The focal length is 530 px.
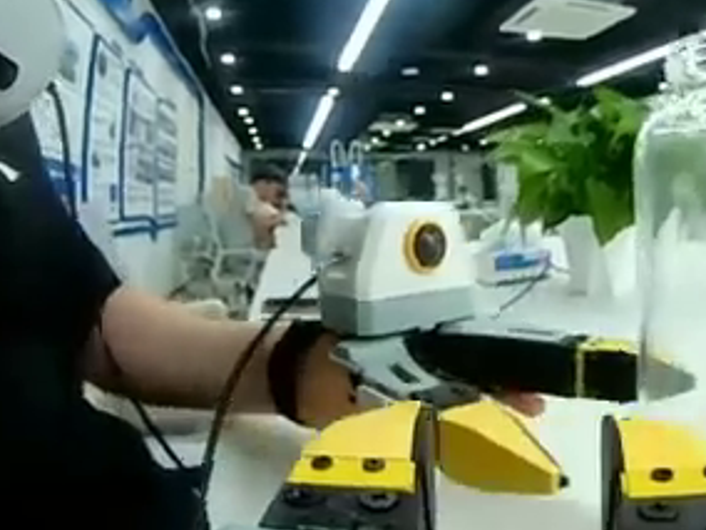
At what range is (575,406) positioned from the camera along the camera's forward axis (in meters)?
0.36

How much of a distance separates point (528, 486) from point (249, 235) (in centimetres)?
362.3

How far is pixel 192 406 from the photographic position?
382 millimetres

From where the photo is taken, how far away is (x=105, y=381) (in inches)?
15.71

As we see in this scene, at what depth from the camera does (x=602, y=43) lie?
167.67 inches

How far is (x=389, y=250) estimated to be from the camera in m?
0.25

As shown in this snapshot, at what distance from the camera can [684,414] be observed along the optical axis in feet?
0.45

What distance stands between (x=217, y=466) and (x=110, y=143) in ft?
11.01

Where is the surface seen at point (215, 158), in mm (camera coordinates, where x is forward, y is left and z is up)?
(6185, 1722, 1197)

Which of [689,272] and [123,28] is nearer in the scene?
[689,272]

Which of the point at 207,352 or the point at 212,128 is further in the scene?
the point at 212,128

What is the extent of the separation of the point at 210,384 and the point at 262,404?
45mm

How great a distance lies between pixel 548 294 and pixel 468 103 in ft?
15.78

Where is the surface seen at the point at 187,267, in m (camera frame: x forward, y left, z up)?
(4.960, 1.622, -0.083)

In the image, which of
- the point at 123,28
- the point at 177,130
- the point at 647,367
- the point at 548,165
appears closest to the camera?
the point at 647,367

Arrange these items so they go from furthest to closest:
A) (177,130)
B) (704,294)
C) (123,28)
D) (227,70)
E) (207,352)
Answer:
1. (227,70)
2. (177,130)
3. (123,28)
4. (207,352)
5. (704,294)

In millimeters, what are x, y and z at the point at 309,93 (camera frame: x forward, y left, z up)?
(5831, 557, 1917)

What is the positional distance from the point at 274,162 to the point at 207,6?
2008 mm

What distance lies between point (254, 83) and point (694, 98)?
20.955ft

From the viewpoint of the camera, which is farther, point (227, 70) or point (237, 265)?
point (227, 70)

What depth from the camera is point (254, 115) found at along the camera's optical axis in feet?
20.19

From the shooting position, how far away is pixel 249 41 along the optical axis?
506.1 centimetres

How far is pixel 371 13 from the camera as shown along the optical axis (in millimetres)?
4162
